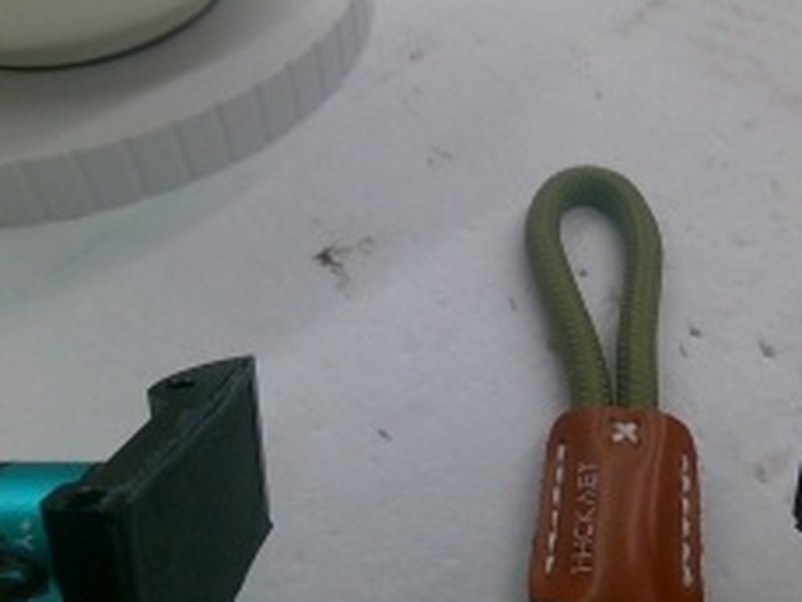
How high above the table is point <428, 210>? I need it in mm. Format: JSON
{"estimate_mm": 0}
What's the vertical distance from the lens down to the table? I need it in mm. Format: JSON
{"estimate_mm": 112}
